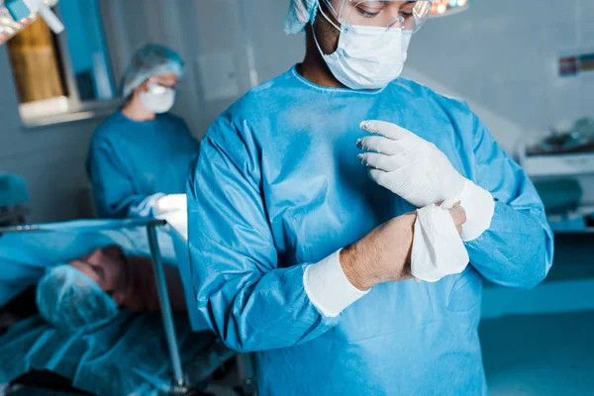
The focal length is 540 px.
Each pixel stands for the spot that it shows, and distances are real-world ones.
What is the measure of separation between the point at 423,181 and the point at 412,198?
0.13 ft

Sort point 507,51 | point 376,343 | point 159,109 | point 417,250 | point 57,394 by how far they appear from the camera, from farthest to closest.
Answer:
1. point 507,51
2. point 159,109
3. point 57,394
4. point 376,343
5. point 417,250

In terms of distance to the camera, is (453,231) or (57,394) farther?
(57,394)

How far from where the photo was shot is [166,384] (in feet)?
6.10

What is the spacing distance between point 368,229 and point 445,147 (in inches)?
8.7

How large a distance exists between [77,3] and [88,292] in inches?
99.4

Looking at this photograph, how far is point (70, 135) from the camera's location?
3502 mm

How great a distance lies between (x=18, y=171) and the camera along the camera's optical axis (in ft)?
10.2

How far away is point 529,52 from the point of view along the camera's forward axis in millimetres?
3230

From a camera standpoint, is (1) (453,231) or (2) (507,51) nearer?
(1) (453,231)

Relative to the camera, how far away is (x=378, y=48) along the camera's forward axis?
3.29ft

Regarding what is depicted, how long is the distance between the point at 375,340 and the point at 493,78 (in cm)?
278

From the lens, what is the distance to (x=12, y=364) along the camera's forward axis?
199 cm

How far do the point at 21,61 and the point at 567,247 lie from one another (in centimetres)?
349

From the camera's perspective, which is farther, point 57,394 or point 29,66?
point 29,66

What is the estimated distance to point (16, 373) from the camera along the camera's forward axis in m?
1.97

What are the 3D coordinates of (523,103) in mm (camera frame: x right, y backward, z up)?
(1391, -3307, 581)

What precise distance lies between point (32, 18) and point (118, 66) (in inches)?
109

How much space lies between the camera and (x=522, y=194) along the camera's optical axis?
1025mm

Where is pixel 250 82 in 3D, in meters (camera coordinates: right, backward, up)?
(-0.30, -3.54, 0.76)

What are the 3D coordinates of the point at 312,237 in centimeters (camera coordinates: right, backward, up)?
(3, -95, -7)

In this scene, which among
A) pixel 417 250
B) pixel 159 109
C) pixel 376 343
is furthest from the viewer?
pixel 159 109

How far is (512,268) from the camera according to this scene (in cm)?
93
